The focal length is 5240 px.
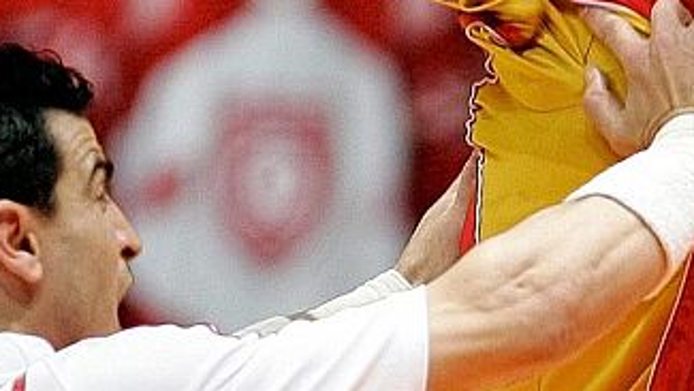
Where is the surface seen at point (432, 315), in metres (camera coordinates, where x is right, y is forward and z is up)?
(0.14, 8.33, -0.19)

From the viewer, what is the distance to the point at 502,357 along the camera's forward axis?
8.19 m

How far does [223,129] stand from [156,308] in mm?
651

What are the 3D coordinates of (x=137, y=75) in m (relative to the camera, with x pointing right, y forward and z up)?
(-0.73, 18.27, 0.42)

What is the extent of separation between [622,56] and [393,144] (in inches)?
344

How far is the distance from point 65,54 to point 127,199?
60 cm

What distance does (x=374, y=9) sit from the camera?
17541mm

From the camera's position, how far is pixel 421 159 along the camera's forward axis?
57.5 feet

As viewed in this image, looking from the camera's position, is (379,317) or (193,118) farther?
(193,118)

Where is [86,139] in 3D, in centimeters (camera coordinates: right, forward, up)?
(-46, 929, 10)

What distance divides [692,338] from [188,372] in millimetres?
828

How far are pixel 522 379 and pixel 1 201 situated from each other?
1015 mm

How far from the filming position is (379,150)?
17.4m

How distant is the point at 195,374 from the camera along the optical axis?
8454 mm

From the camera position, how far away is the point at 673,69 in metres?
8.51

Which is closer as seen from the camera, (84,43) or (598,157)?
(598,157)

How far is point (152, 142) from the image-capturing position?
18.0 meters

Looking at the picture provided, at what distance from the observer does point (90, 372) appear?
8.42 meters

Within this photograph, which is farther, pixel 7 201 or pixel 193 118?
pixel 193 118

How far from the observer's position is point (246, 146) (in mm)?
17765

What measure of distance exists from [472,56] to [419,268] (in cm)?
774
